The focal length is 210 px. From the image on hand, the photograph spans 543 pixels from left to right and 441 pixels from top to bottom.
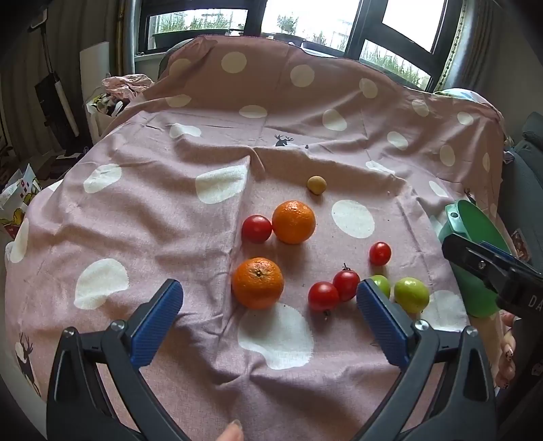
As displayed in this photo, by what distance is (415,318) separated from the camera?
0.573ft

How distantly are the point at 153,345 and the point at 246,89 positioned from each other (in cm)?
55.5

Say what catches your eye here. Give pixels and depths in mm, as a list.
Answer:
- pink spotted cloth [170,237]: 196 mm

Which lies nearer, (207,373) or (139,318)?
(139,318)

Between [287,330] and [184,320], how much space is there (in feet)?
0.285

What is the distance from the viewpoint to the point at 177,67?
399mm

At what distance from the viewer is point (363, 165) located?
0.372 m

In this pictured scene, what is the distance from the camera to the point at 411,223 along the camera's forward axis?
0.258m

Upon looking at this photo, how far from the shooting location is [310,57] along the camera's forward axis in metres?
0.432

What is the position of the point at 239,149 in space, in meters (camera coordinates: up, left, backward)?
(0.101, 0.045, -0.273)

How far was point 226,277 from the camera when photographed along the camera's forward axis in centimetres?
15.7

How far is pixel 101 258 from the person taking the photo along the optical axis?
0.531 feet

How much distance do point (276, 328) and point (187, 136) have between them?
30.8cm

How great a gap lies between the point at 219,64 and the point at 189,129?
0.844 feet

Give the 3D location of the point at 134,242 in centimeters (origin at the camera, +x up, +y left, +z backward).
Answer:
(-2.2, 14.6, -18.5)

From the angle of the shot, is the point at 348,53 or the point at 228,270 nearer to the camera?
the point at 228,270

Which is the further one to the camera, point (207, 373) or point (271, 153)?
point (271, 153)

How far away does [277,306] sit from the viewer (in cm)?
17.6
